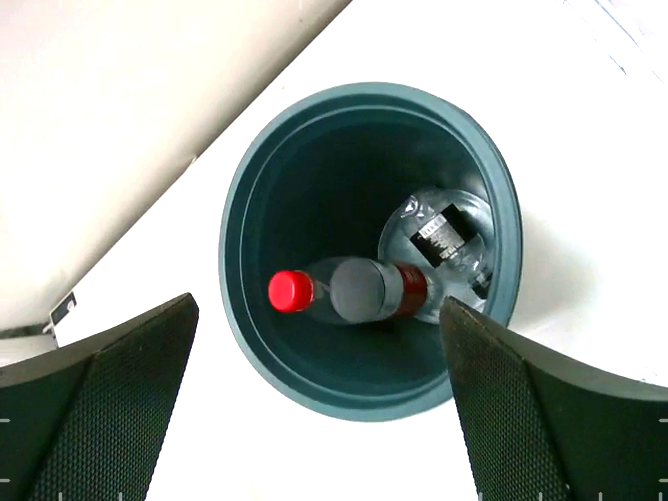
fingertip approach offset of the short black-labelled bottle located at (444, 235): 8 in
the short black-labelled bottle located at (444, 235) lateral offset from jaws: right 5 in
